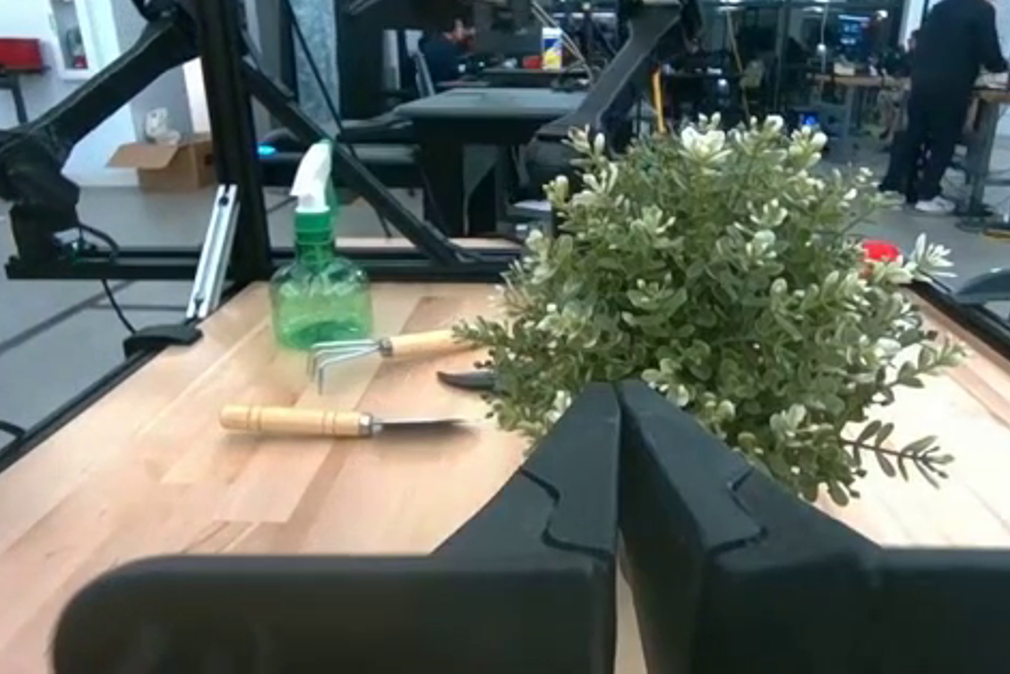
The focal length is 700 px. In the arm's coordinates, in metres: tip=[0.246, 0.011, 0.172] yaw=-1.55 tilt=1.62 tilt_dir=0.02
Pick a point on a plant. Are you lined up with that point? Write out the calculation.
Plant: pixel (695, 288)
Spot straight below the gripper: below the picture
Gap right in the picture ≈ 0.040 m
Gap up in the picture ≈ 0.133 m
Picture right, in the arm's axes = (cos(yaw), sin(yaw)) = (cos(-1.55), sin(-1.55)) = (0.021, -1.000)
Picture up, in the arm's axes = (-sin(yaw), cos(yaw)) = (1.000, 0.021)
Move = gap right × picture right + gap up × picture up = 0.040 × (0.021, -1.000) + 0.133 × (1.000, 0.021) = (0.134, -0.037) m
New position = tip + move = (0.246, 0.011) + (0.134, -0.037) = (0.380, -0.026) m
Length of the move = √(0.134² + (-0.037)²) = 0.139 m
Lined up (within 0.02 m)? 0.139 ≥ 0.02, so no
